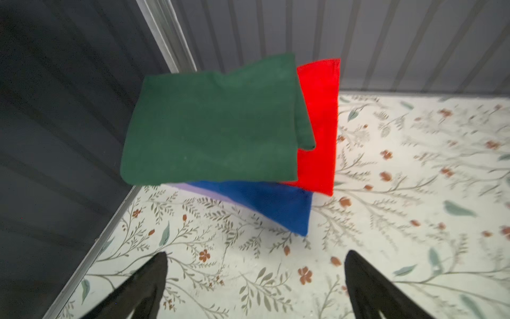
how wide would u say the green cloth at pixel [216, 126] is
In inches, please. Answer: 10.8 inches
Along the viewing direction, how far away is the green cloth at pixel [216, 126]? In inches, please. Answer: 9.3 inches
